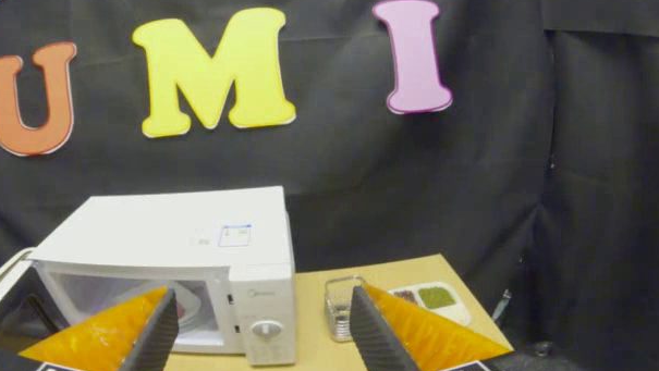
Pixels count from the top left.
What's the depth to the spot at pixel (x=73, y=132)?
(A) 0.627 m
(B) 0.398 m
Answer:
(A) 0.627 m
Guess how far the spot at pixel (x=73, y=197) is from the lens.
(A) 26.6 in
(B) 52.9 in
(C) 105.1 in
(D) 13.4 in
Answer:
(A) 26.6 in
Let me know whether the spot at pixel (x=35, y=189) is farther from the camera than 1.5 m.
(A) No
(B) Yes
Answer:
(A) No
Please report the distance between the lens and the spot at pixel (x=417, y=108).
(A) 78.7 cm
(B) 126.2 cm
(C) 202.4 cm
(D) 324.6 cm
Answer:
(A) 78.7 cm
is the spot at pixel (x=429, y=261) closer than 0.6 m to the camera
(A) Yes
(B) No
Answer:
(B) No
